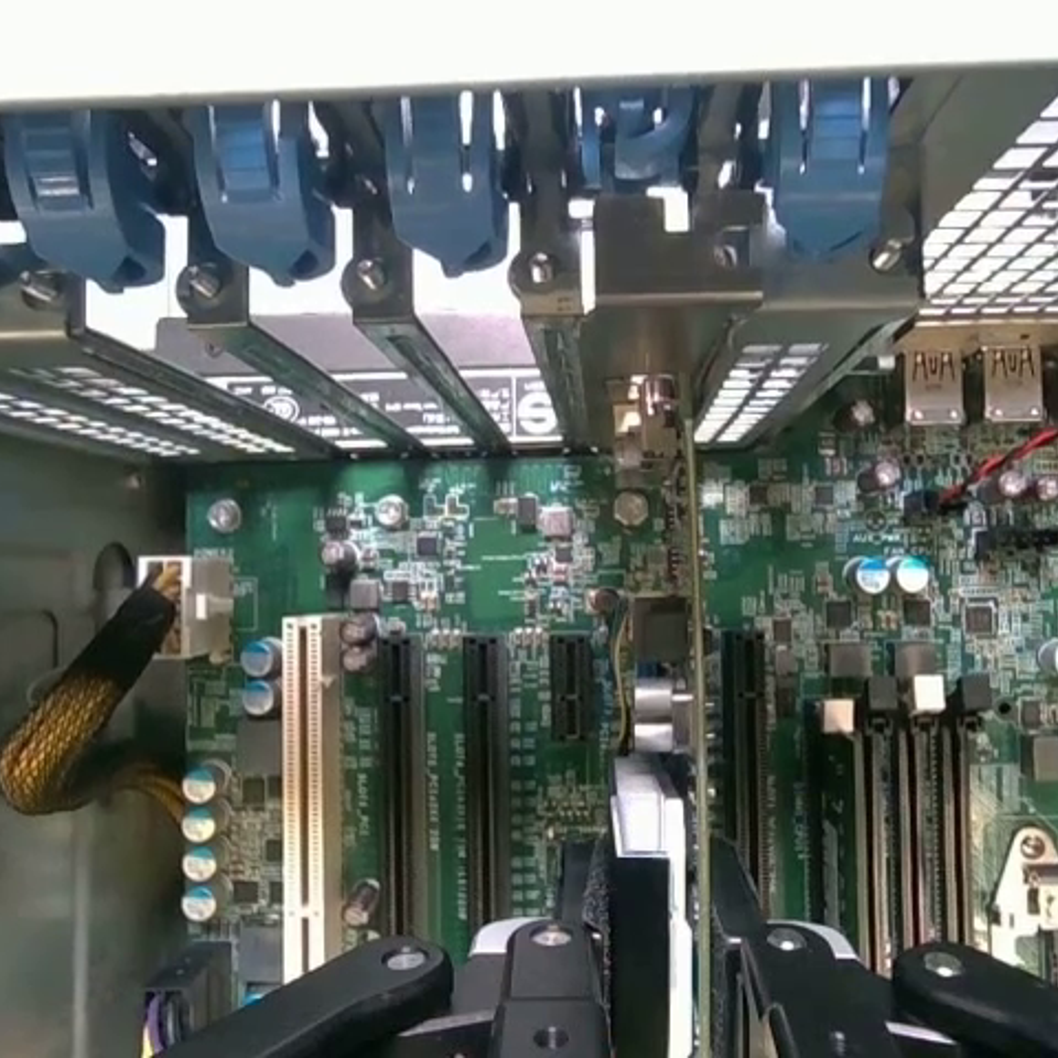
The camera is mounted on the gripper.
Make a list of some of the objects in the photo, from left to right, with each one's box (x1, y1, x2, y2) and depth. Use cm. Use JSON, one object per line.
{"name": "blue plastic latch", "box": [2, 110, 165, 293], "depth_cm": 9.1}
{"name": "blue plastic latch", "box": [185, 101, 335, 287], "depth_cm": 8.9}
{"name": "blue silver capacitor", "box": [240, 637, 282, 679], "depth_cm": 20.7}
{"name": "blue silver capacitor", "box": [240, 679, 282, 719], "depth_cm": 20.6}
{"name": "white PCI slot", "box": [282, 615, 344, 983], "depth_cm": 19.9}
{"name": "blue plastic latch", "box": [373, 93, 509, 276], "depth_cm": 9.1}
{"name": "black PCIe slot", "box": [379, 635, 430, 935], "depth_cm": 20.9}
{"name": "black PCIe slot", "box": [463, 635, 511, 932], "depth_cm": 20.8}
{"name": "black RAM slot", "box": [549, 633, 597, 741], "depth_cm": 20.4}
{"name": "blue plastic latch", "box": [580, 88, 697, 192], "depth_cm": 9.3}
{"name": "black PCIe slot", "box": [721, 630, 771, 913], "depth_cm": 20.5}
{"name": "blue plastic latch", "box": [765, 79, 890, 258], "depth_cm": 8.7}
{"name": "blue silver capacitor", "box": [842, 558, 893, 597], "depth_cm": 20.2}

